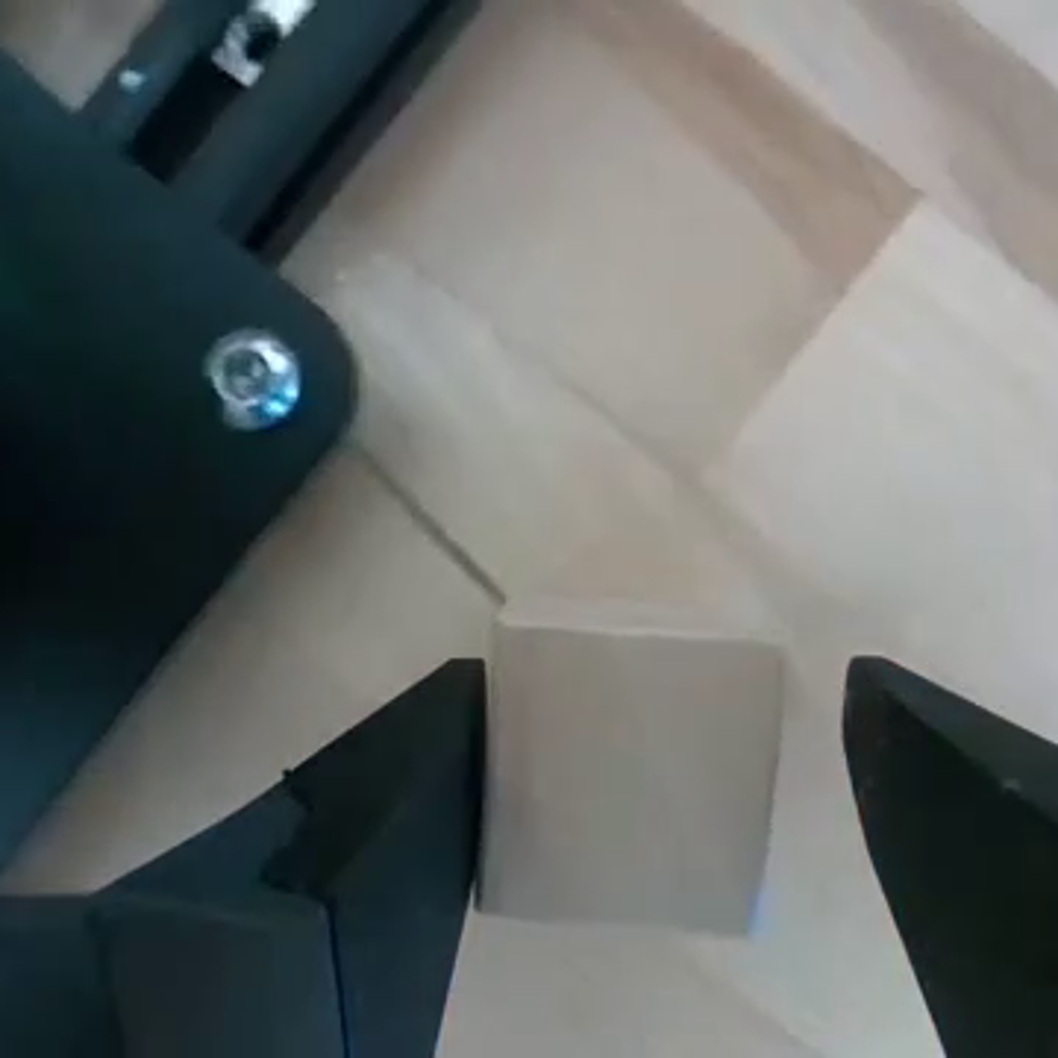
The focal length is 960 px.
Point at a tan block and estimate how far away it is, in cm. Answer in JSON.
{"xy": [633, 692], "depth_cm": 9.7}
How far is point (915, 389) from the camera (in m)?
0.129
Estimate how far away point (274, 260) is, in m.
0.120
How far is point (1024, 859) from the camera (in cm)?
6.3
